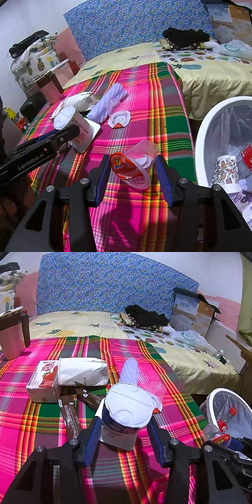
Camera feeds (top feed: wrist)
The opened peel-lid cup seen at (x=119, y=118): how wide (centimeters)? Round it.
4 cm
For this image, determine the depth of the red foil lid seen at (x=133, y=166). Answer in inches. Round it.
4 in
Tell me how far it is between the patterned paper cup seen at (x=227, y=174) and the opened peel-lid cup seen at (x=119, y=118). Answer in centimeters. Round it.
24 cm
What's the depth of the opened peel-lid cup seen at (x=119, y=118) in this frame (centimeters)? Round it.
23 cm
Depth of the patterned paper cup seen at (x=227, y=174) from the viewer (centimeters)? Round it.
15 cm
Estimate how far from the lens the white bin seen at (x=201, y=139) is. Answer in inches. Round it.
5 in
